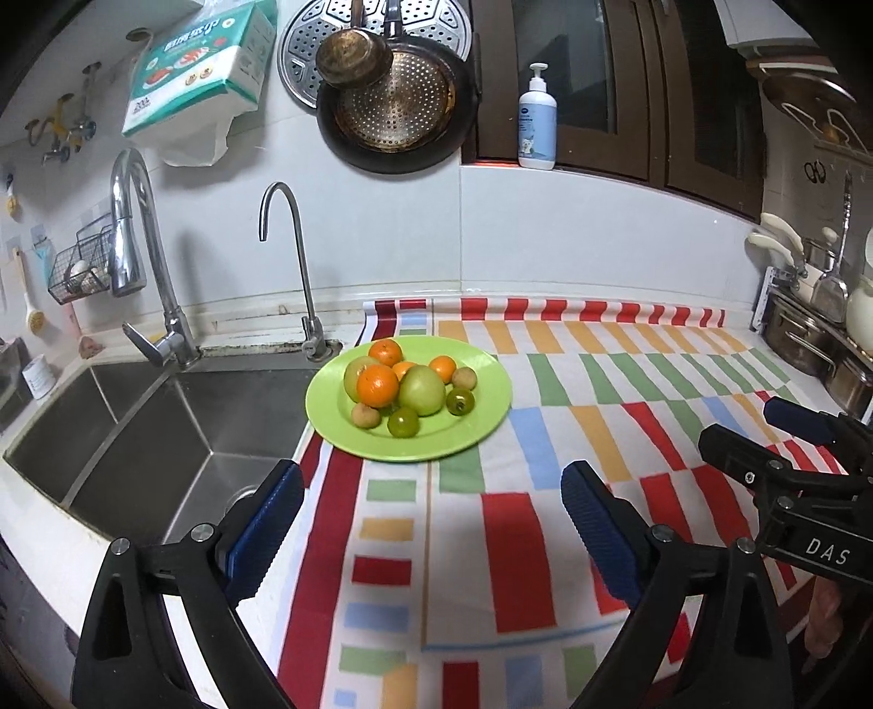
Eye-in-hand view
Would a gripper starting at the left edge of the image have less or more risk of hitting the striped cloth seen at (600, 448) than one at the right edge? Less.
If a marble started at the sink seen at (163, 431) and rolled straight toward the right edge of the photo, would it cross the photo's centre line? Yes.
